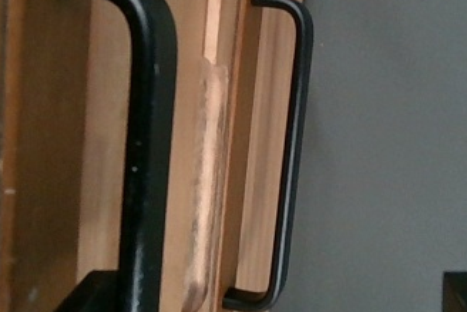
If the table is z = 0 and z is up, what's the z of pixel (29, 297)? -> 28.5 cm
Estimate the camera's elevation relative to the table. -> 40.0 cm
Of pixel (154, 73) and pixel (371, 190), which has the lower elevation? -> Pixel (371, 190)
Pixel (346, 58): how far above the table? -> 0.0 cm
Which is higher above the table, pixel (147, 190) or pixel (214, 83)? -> Pixel (147, 190)
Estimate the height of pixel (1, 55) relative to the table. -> 29.2 cm
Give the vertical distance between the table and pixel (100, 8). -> 25.6 cm
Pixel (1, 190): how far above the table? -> 29.2 cm
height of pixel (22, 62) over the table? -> 28.8 cm
